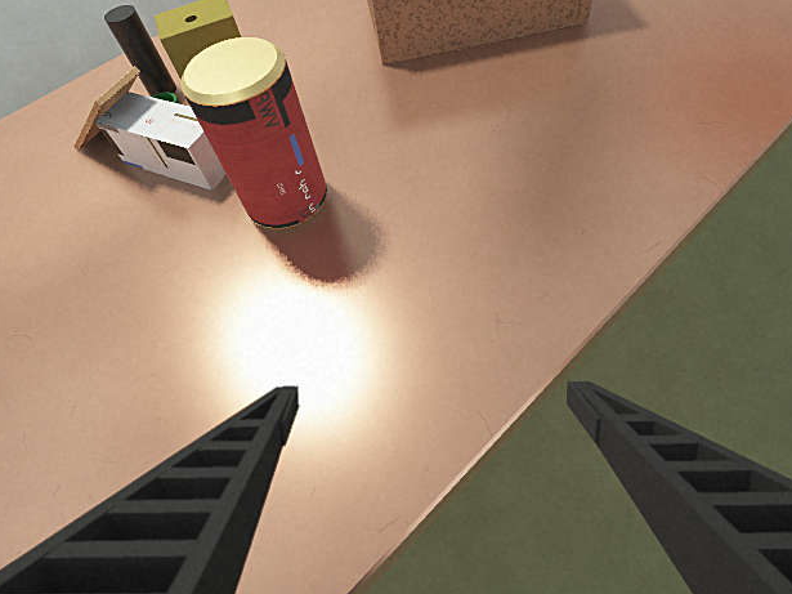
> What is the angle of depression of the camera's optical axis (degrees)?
57°
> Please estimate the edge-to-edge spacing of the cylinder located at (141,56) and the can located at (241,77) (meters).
0.18 m
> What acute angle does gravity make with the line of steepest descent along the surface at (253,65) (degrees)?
90°
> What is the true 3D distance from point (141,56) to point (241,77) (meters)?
0.24 m
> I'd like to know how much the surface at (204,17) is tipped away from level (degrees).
1°
